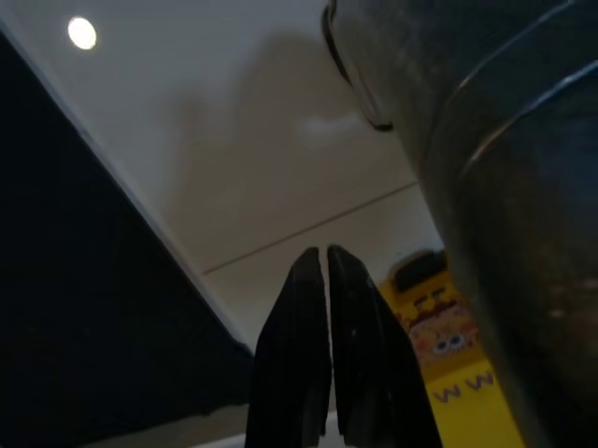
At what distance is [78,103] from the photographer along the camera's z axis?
0.515 metres

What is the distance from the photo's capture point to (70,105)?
515mm

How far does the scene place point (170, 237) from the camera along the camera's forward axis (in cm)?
60.1

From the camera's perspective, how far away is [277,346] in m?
0.074

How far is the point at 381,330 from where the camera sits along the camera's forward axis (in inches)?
3.00

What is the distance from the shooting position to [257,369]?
0.074 metres

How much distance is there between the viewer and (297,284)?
8.7 cm

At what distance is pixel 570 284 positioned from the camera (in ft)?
0.321
